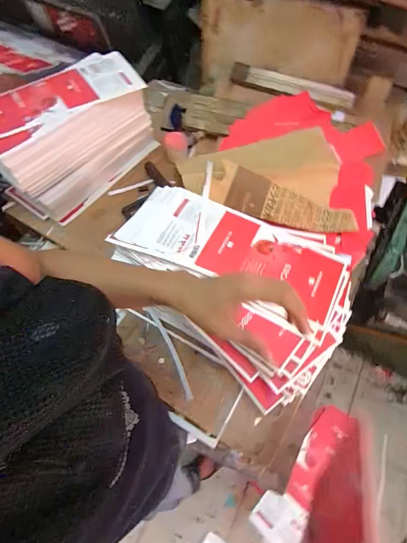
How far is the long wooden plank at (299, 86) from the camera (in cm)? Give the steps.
Endpoints: (232, 71), (353, 103)
Real size ≈ 39.2 cm
Size in pixels = √((353 - 232)² + (103 - 71)²) = 125 px
Focal length ≈ 320 px
Depth = focal length · real size / size in pixels = 320 · 39.2 / 125 = 100.4 cm
